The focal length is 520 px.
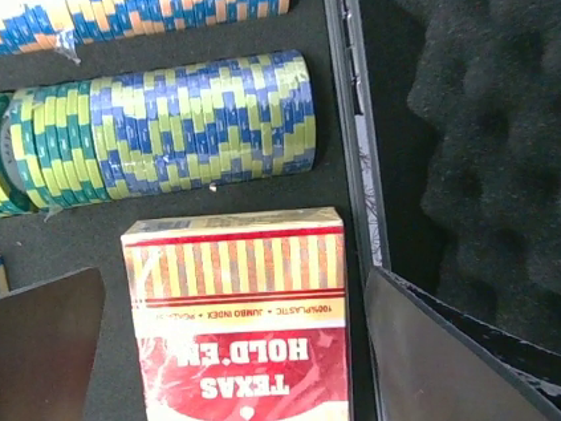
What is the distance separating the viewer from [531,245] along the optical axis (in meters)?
0.138

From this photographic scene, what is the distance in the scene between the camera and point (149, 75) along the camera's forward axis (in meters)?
0.159

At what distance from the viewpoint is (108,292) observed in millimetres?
170

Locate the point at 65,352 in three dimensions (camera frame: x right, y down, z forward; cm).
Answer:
(-4.7, 3.1, 11.0)

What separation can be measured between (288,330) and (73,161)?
0.271 feet

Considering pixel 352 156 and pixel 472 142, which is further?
pixel 352 156

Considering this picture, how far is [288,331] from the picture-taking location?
16.1 cm

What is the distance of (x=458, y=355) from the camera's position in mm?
90

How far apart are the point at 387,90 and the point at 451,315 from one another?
8.1cm

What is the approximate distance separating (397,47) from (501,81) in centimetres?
3.9

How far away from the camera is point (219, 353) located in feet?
0.531

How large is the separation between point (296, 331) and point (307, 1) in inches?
4.13

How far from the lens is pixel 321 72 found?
0.172 metres

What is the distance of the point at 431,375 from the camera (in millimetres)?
102

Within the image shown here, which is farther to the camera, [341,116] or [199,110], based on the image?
[341,116]

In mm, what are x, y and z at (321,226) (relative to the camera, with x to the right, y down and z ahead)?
(12, 5, 156)

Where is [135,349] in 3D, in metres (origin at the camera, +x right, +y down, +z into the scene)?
(-0.049, 0.047, 0.172)

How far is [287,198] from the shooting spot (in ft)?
0.574

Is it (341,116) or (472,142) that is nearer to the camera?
(472,142)

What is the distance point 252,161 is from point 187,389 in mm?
76
